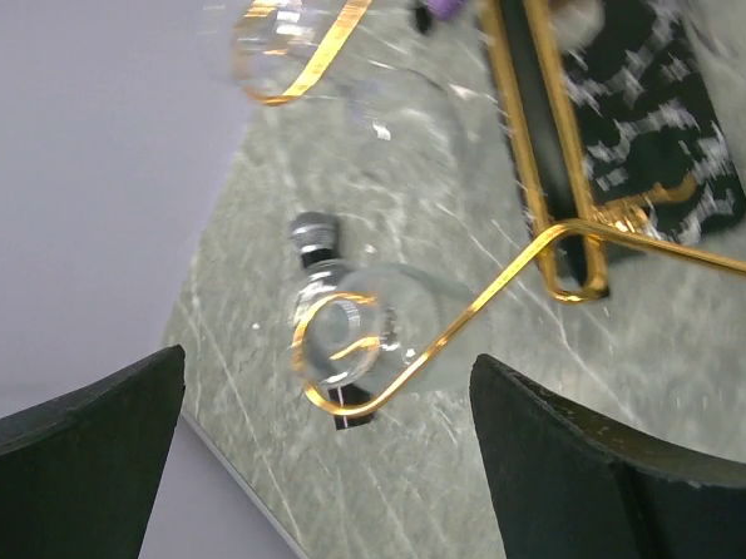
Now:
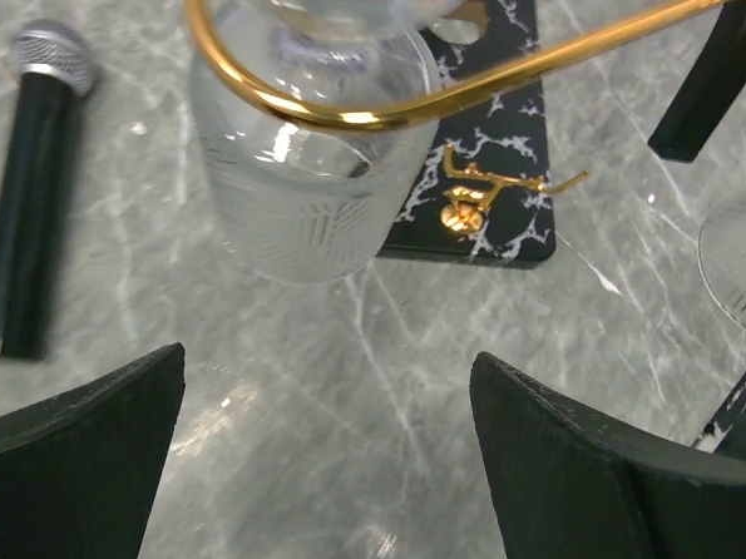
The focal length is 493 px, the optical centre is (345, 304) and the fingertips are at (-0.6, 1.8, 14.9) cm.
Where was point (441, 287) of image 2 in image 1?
[633, 285]
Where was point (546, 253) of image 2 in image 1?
[736, 217]
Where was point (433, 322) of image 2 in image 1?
[633, 320]
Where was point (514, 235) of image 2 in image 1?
[689, 213]
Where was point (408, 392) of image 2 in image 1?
[626, 388]
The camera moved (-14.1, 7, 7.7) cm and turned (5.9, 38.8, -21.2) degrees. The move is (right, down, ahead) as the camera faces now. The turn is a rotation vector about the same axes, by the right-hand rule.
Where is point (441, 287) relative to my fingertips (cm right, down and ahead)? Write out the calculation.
Match in image 1: (633, 285)
Lens distortion: small
Without the rotation = (633, 285) rotated by (-5.9, -38.8, 21.2) degrees = (259, 370)
Shift in x = 259 − 441 = -182 px
Pixels from centre = 259 − 345 = -86 px
Depth = (focal length × move right − pixels from centre × move ahead) / shift = (493 × (-14.1) − (-86) × 7.7) / (-182) = (-6951.3 − (-662.2)) / (-182) = -6289.1 / (-182) = 34.6 cm
Right of the camera = (x − centre x) × depth / focal length = (441 − 345) × 34.6 / 493 = 6.7 cm
Down from the camera = (y − centre y) × depth / focal length = (287 − 304) × 34.6 / 493 = -1.2 cm
Offset = (right, down, depth) − fingertips = (6.7, -1.2, 34.6) − (-0.6, 1.8, 14.9) = (7.3, -3.0, 19.7) cm
Is that point where the fingertips would close? no
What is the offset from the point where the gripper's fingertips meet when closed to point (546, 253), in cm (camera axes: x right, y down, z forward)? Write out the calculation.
Match in image 1: (736, 217)
Lens distortion: small
Without the rotation = (736, 217) rotated by (-5.9, -38.8, 21.2) degrees = (342, 343)
Shift in x = 342 − 546 = -204 px
Pixels from centre = 342 − 345 = -3 px
Depth = (focal length × move right − pixels from centre × move ahead) / shift = (493 × (-14.1) − (-3) × 7.7) / (-204) = (-6951.3 − (-23.1)) / (-204) = -6928.2 / (-204) = 34.0 cm
Right of the camera = (x − centre x) × depth / focal length = (546 − 345) × 34.0 / 493 = 13.9 cm
Down from the camera = (y − centre y) × depth / focal length = (253 − 304) × 34.0 / 493 = -3.5 cm
Offset = (right, down, depth) − fingertips = (13.9, -3.5, 34.0) − (-0.6, 1.8, 14.9) = (14.5, -5.3, 19.1) cm
Is that point where the fingertips would close? no
